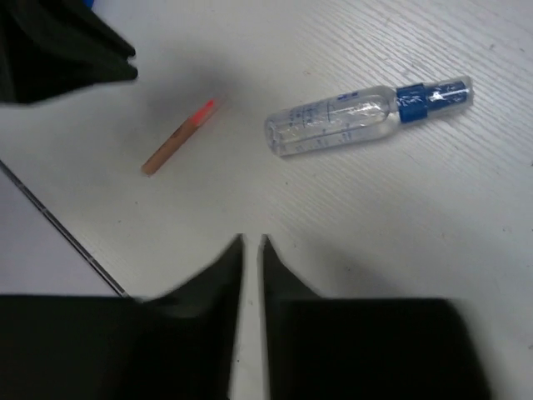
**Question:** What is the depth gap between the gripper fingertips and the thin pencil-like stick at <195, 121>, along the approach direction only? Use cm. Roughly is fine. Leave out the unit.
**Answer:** 16

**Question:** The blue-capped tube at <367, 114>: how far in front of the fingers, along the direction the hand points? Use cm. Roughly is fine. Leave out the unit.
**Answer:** 9

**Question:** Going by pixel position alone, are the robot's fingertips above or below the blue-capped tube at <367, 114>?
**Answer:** below

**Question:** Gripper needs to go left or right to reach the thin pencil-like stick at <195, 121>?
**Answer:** left

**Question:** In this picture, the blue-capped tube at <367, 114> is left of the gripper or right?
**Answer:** right

